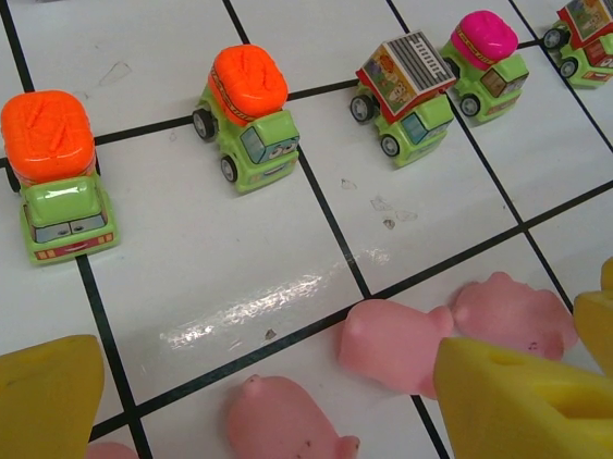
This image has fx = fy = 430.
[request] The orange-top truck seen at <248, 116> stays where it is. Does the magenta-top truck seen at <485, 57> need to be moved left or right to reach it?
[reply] Left.
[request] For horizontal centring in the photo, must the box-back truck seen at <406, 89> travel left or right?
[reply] Left.
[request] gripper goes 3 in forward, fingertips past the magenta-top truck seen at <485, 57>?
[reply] No.
